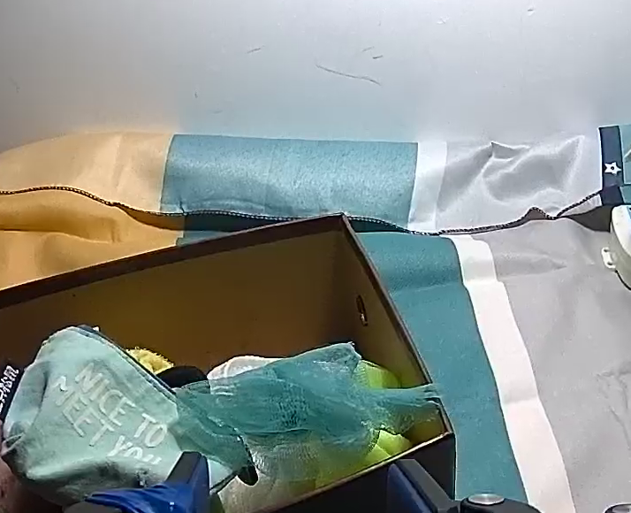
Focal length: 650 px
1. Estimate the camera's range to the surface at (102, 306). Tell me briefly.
The camera is 428 millimeters from the surface at (102, 306).
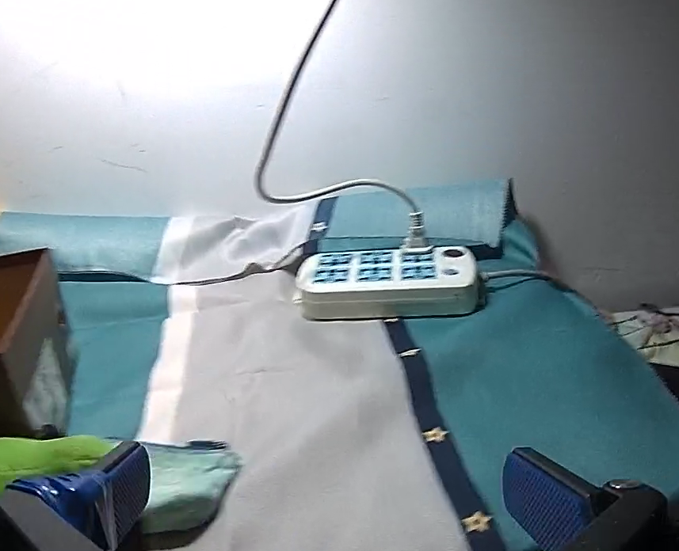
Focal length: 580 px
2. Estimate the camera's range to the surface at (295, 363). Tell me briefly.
The camera is 488 millimeters from the surface at (295, 363).
